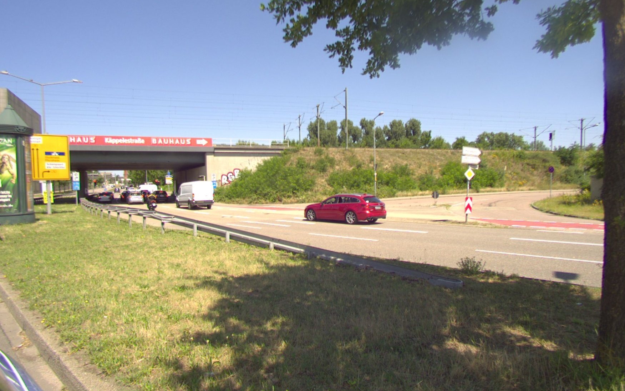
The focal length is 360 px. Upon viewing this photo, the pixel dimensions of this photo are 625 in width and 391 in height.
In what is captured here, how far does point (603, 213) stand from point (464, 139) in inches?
2062

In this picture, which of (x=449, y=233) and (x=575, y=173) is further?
(x=575, y=173)

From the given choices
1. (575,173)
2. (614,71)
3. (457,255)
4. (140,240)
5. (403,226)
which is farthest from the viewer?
(575,173)

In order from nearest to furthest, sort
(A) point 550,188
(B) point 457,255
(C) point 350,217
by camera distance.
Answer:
(B) point 457,255
(C) point 350,217
(A) point 550,188

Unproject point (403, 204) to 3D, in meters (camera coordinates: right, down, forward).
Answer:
(8.46, 0.76, 33.69)

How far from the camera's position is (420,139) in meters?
67.9

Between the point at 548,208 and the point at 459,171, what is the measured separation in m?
25.9

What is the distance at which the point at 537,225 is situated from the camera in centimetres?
1637

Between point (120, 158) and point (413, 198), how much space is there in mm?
34825

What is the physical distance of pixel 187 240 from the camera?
10.6 meters

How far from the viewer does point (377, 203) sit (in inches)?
641

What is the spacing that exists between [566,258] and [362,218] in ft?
30.1

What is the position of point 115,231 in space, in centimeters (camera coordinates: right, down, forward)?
(-789, 138, 1394)

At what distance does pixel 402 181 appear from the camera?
4225cm

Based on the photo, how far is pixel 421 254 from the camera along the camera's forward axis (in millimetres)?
8602

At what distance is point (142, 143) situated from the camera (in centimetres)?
4144

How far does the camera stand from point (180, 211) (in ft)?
106

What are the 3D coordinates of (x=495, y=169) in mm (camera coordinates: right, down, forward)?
(27515, -3883, 54832)

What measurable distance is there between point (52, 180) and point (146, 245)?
19.5 meters

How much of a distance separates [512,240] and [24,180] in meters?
19.9

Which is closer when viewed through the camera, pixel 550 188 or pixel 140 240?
pixel 140 240

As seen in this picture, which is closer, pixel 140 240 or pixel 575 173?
pixel 140 240

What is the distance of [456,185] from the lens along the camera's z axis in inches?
1838
